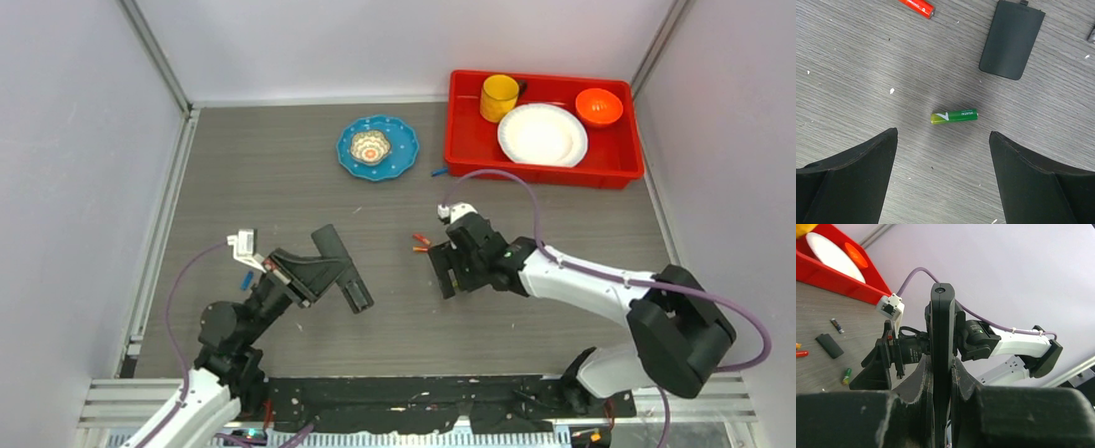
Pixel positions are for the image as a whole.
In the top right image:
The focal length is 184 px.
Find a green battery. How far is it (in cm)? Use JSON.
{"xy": [954, 116], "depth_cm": 16.4}
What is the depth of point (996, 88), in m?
0.164
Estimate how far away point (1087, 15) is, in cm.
14.3
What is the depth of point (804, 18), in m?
0.155
